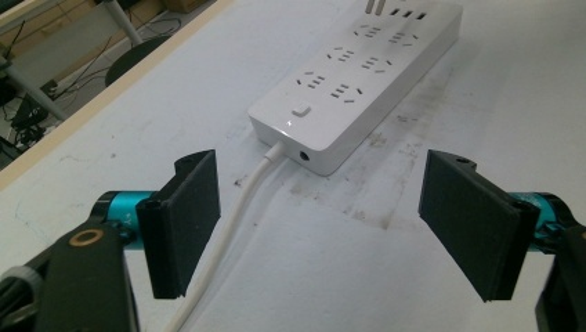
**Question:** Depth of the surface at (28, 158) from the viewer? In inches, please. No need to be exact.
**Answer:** 14 inches

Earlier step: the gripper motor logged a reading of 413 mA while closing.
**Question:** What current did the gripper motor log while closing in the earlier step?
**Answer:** The gripper motor logged 413 mA while closing.

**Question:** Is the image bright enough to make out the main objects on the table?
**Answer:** Yes, the lighting is bright enough to see the main objects clearly.

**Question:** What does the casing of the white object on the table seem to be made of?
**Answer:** It seems to be made of hard plastic.

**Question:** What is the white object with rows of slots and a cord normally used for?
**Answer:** Plugging in several electrical devices

